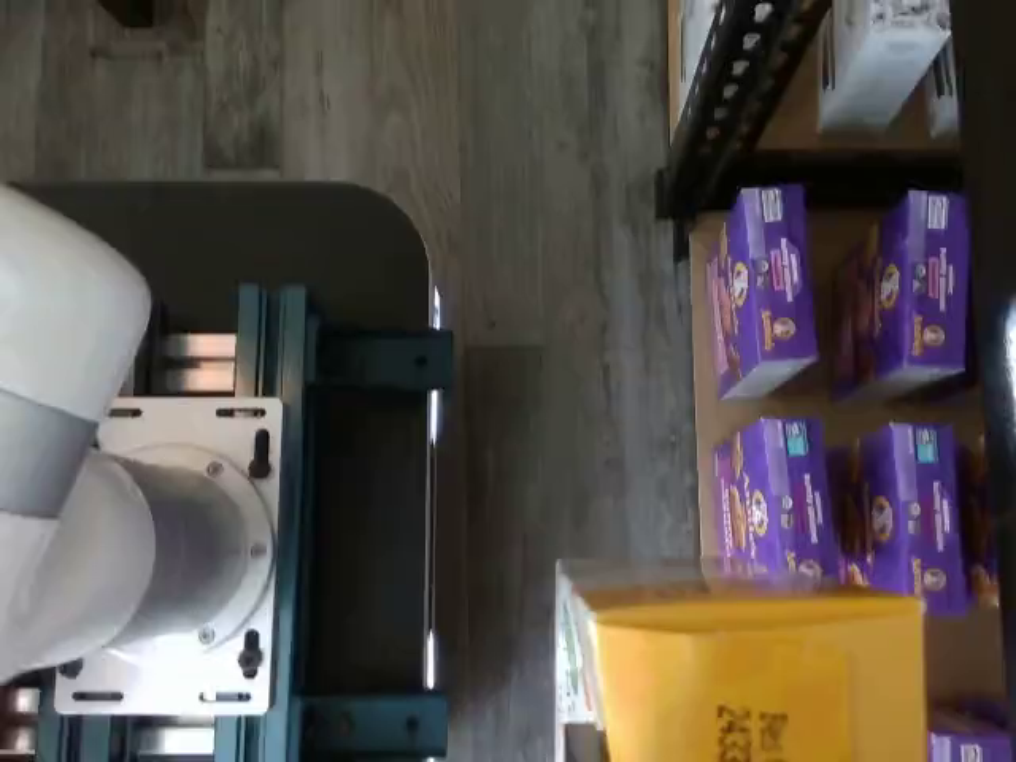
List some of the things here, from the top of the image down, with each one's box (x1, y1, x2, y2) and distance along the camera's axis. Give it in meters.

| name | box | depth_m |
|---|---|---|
| white box | [819, 0, 951, 132] | 0.817 |
| white box | [926, 41, 960, 138] | 0.910 |
| purple box | [706, 186, 818, 398] | 0.750 |
| purple box | [833, 190, 970, 398] | 0.746 |
| purple box | [714, 419, 840, 579] | 0.723 |
| purple box | [860, 422, 968, 613] | 0.720 |
| purple box | [959, 437, 999, 606] | 0.754 |
| purple box | [827, 443, 873, 587] | 0.821 |

